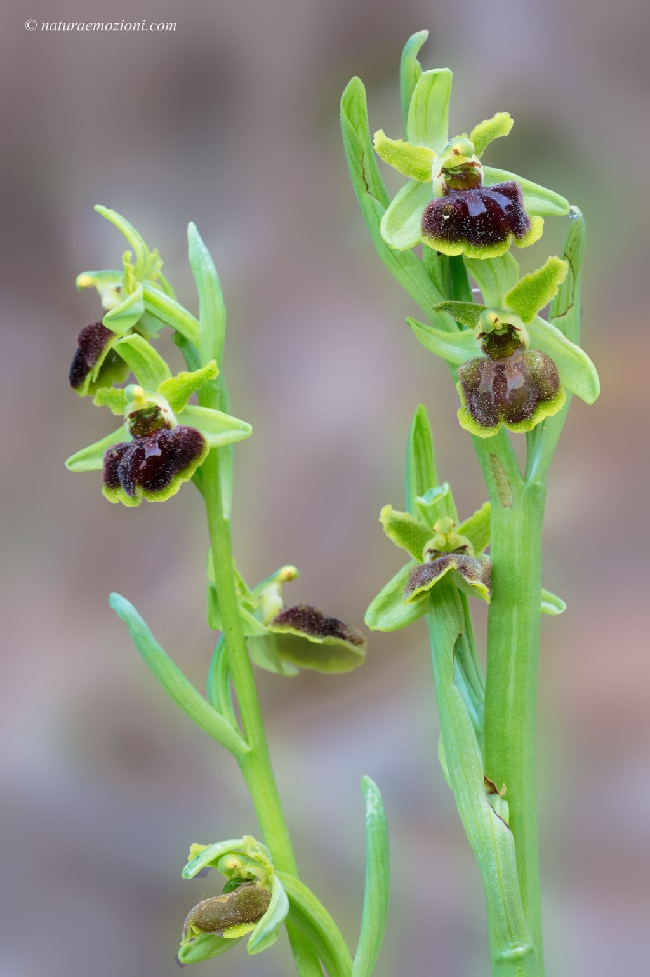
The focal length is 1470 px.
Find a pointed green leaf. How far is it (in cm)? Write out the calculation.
Position in the image: (378, 197)
Endpoints: (343, 94), (451, 328)
Size in pixels = √((451 − 343)² + (328 − 94)²) = 258 px
Actual size ≈ 2.8 cm
Depth = focal length × actual size ÷ size in pixels = 1470 × 2.8 ÷ 258 = 16.0 cm
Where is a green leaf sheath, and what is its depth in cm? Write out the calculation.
Position in the image: (178, 680)
Endpoints: (112, 594), (240, 760)
Size in pixels = √((240 − 112)² + (760 − 594)²) = 210 px
Actual size ≈ 2.4 cm
Depth = focal length × actual size ÷ size in pixels = 1470 × 2.4 ÷ 210 = 16.8 cm
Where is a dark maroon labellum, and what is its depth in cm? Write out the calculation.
Position in the image: (477, 215)
Endpoints: (422, 221), (524, 210)
Size in pixels = √((524 − 422)² + (221 − 210)²) = 103 px
Actual size ≈ 1.0 cm
Depth = focal length × actual size ÷ size in pixels = 1470 × 1.0 ÷ 103 = 14.3 cm
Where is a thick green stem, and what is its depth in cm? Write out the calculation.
Position in the image: (516, 674)
Endpoints: (512, 487), (539, 971)
Size in pixels = √((539 − 512)² + (971 − 487)²) = 485 px
Actual size ≈ 5.2 cm
Depth = focal length × actual size ÷ size in pixels = 1470 × 5.2 ÷ 485 = 15.8 cm
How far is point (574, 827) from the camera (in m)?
0.234
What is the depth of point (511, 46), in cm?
23.9
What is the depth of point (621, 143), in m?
0.237
